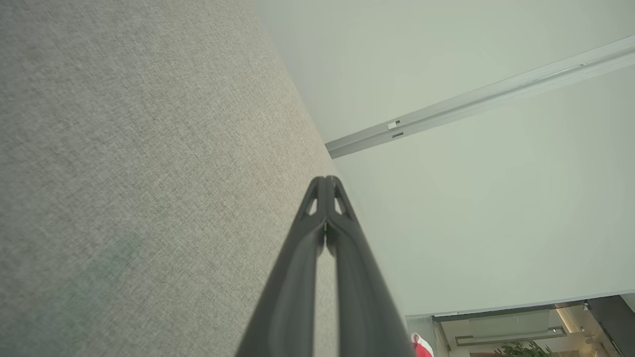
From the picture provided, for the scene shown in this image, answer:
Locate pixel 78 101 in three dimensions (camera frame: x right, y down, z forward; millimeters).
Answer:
(-118, -35, 113)

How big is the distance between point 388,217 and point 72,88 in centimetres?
90.2

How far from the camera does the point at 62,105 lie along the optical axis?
0.349ft

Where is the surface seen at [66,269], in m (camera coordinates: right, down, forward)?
(-0.107, 0.041, 0.096)

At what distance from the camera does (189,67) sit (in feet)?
0.603

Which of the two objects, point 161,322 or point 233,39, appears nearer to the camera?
point 161,322

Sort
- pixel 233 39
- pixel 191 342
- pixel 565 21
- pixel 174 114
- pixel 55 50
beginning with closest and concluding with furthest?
1. pixel 55 50
2. pixel 191 342
3. pixel 174 114
4. pixel 233 39
5. pixel 565 21

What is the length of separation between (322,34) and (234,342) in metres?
0.639

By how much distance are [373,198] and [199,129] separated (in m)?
0.766

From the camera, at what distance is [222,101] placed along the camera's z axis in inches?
8.22

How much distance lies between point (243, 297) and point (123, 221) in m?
0.096

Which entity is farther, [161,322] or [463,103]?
[463,103]

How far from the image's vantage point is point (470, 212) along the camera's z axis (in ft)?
2.628

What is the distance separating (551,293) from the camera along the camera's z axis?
35.22 inches

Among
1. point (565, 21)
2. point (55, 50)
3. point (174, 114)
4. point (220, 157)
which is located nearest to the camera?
point (55, 50)

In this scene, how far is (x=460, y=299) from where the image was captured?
100.3cm

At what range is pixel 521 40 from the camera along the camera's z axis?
0.521 m

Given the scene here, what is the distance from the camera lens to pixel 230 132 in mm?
207

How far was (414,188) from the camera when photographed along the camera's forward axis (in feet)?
2.665

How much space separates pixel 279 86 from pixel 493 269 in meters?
1.027

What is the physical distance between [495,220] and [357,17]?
2.483 ft

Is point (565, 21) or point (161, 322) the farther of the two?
point (565, 21)

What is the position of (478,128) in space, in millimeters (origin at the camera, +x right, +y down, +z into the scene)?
(445, -122, 660)
